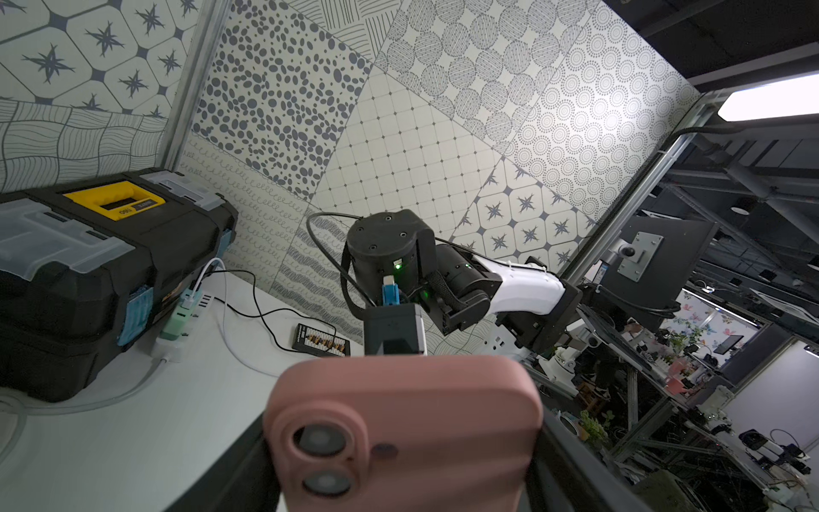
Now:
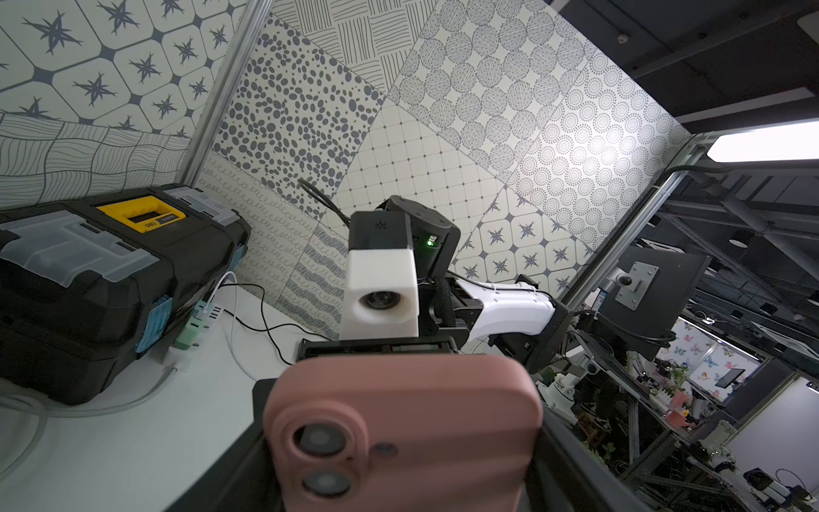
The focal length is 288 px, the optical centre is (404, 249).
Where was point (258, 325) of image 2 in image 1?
[251, 311]
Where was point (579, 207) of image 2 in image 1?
[580, 176]
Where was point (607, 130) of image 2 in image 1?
[611, 92]
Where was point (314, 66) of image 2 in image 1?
[293, 33]
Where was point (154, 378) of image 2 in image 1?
[142, 370]
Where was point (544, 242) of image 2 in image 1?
[544, 215]
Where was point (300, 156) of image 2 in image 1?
[285, 133]
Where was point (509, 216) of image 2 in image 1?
[508, 190]
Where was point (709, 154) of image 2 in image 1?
[720, 113]
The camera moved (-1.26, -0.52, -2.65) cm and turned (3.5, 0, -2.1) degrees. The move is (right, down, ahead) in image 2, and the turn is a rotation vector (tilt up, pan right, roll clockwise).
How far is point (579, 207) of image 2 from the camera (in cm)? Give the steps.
Same point in image 1: (580, 176)
Lens distortion: small
Corrected for the turn = (580, 176) rotated by (-3.5, 0, 2.1) degrees = (580, 201)
Parallax in y = 201 - 207 = -6 px, too small to triangulate
Estimated depth ≈ 75.6 cm
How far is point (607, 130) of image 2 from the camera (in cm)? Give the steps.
Same point in image 1: (611, 92)
Lens distortion: small, but non-square pixels can throw off triangulation
Estimated depth ≈ 70.5 cm
